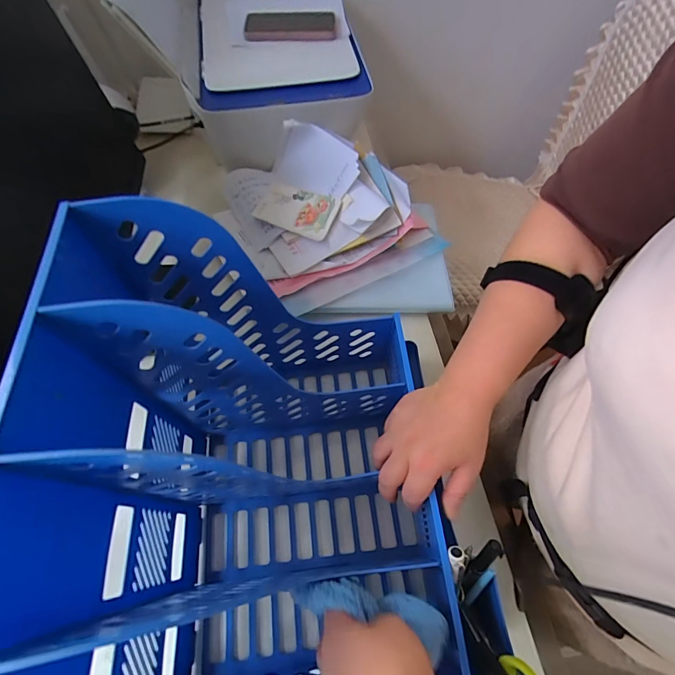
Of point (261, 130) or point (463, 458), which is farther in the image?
point (261, 130)

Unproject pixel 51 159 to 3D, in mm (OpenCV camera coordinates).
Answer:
(-485, -300, 629)

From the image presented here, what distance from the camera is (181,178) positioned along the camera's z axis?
716 mm

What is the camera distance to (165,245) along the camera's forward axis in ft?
0.94

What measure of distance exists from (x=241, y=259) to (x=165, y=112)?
820 mm

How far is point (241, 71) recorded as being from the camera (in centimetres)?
74.1

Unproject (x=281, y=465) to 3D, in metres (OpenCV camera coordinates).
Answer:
(-0.075, 0.170, 0.471)

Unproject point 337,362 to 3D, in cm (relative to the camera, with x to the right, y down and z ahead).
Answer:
(0.0, 3.5, 50.6)

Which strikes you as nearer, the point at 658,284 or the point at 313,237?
the point at 658,284

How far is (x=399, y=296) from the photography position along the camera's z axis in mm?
558

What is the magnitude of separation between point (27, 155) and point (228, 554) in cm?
70.5

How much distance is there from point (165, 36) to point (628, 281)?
0.96 meters

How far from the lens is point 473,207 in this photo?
107.8 cm

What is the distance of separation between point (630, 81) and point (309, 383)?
970 millimetres

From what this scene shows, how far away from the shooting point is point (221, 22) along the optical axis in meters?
0.74

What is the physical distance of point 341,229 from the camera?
0.57 meters

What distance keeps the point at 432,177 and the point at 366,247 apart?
2.266 feet

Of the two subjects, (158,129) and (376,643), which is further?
(158,129)

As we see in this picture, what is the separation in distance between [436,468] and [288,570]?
8.66 inches

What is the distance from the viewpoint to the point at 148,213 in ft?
0.85

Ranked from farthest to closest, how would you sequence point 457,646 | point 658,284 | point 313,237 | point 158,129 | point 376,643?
point 158,129 > point 313,237 > point 457,646 > point 376,643 > point 658,284

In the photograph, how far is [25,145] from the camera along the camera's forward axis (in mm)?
604

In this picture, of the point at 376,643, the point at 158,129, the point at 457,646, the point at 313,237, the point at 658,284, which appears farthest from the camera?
the point at 158,129
